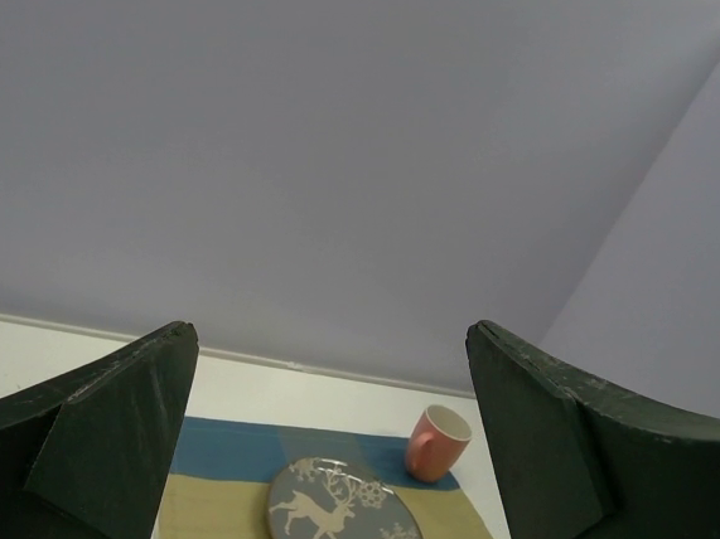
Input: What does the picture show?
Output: Two dark gripper fingers frame a white table with a pink mug and a grey deer-patterned plate on a blue and yellow placemat, with plain grey walls behind.
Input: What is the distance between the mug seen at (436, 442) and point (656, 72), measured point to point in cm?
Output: 76.7 cm.
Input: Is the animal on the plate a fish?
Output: No, it's a deer.
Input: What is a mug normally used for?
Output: It is used for drinking beverages such as coffee or tea.
